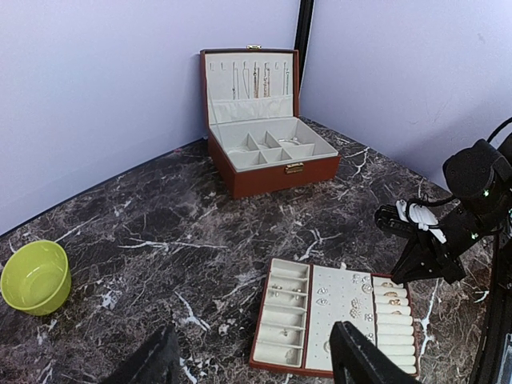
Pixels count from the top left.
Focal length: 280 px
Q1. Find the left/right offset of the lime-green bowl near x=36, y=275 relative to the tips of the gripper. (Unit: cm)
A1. left 31.9

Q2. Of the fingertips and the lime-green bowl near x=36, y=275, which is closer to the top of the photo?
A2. the lime-green bowl near x=36, y=275

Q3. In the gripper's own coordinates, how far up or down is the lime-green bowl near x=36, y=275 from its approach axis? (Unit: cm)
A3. down 15.0

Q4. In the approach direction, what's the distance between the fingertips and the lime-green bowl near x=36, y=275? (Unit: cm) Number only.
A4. 16.8

